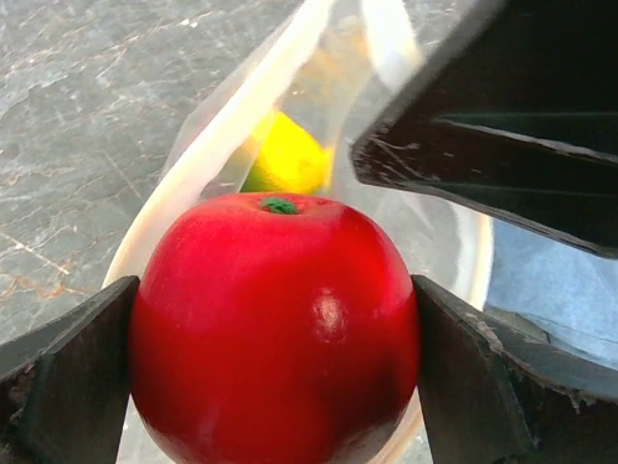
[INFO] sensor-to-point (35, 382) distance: 8.0cm
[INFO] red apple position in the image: (274, 325)
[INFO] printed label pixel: not in this picture
